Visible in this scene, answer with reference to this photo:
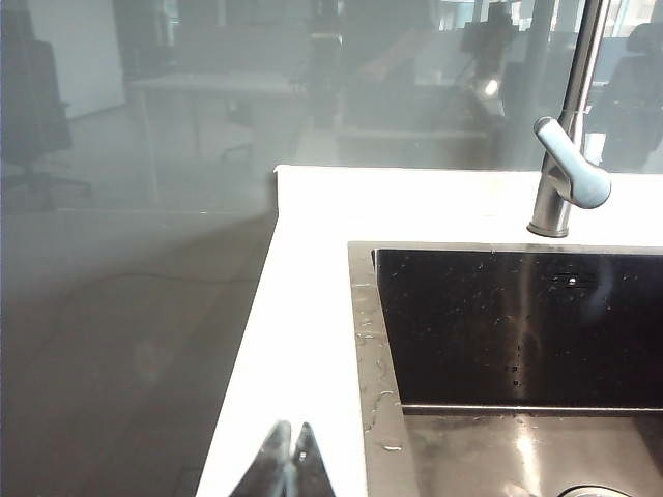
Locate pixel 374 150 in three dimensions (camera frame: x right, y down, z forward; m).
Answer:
(0.045, -0.130, 0.614)

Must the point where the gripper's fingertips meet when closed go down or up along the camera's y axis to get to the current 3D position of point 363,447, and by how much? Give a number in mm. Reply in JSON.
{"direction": "down", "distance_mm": 67}

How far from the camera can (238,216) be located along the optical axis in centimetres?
64.2

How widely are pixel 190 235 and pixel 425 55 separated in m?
0.386

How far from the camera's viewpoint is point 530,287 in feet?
1.711

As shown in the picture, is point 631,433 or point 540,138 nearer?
point 540,138

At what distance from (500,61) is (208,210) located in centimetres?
41.8

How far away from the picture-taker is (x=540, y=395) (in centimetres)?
57.2

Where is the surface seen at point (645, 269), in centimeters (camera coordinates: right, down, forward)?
(33.3, 2.2, 51.6)

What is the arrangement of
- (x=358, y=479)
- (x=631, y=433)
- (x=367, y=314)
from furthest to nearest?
(x=631, y=433), (x=367, y=314), (x=358, y=479)

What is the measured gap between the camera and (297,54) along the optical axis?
1.855 feet

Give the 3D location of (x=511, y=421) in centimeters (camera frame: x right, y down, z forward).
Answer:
(19.9, 20.1, 55.1)

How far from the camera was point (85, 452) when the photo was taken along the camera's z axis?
2.609 feet

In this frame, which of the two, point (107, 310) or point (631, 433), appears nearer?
point (631, 433)

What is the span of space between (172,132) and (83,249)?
0.214m

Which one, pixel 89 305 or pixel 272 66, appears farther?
pixel 89 305

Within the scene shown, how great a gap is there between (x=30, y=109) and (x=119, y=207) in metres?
0.154

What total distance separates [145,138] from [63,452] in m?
0.566

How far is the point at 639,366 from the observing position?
0.558m

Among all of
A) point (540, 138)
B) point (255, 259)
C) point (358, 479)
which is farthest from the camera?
point (255, 259)

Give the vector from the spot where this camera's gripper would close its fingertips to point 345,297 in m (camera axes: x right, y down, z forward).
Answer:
(0.014, 0.004, 0.314)

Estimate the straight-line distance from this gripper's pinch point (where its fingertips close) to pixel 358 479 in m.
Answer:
0.156

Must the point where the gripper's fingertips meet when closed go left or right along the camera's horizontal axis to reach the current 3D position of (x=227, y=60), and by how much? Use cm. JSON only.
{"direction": "left", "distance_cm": 12.6}

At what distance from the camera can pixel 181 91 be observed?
1.897 ft

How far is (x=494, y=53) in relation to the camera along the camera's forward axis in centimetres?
57.1

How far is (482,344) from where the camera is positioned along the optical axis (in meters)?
0.546

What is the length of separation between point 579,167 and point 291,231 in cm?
31.8
